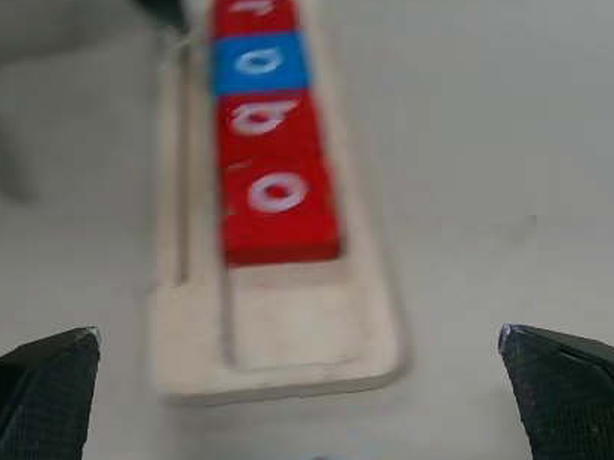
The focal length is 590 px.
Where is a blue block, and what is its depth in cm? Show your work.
Pixel: (257, 63)
Edge pixels: (213, 66), (305, 59)
Size in the image = sqrt((305 - 213)^2 + (66 - 59)^2) = 92 px
True size: about 3.1 cm
Depth = focal length * true size / size in the image = 590 * 3.1 / 92 = 19.9 cm
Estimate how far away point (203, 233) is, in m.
0.165
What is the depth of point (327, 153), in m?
0.178
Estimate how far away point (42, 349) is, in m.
0.085
